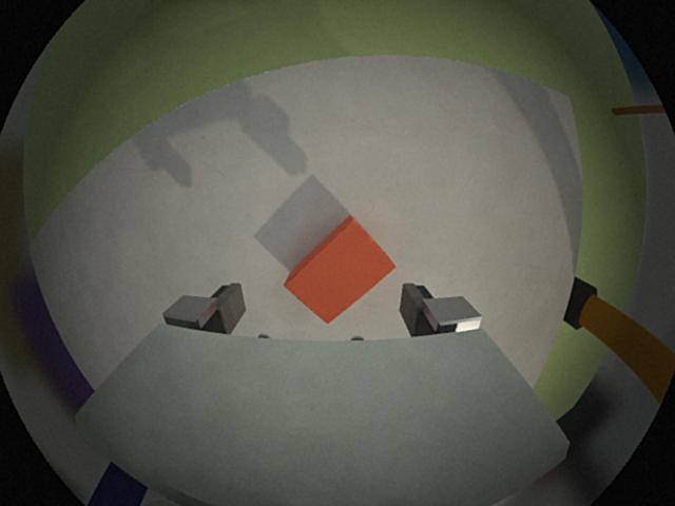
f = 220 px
What's the range from the camera to point (407,119)? (in mm)
=> Along the camera's viewing axis, point (407,119) is 167 mm out.
What's the range from the camera to point (213,41)? (in mm)
=> Along the camera's viewing axis, point (213,41) is 619 mm out.
What's the range from the camera to point (162,259)? (in mm)
=> Along the camera's viewing axis, point (162,259) is 202 mm out.
What's the range from the camera to the block @ (339,271)? (in mm)
=> Along the camera's viewing axis, the block @ (339,271) is 170 mm out.
What's the range from the camera to point (358,77)? (in mm)
=> Along the camera's viewing axis, point (358,77) is 155 mm out.
What's the range from the camera to point (459,146)? (in mm)
=> Along the camera's viewing axis, point (459,146) is 172 mm out.
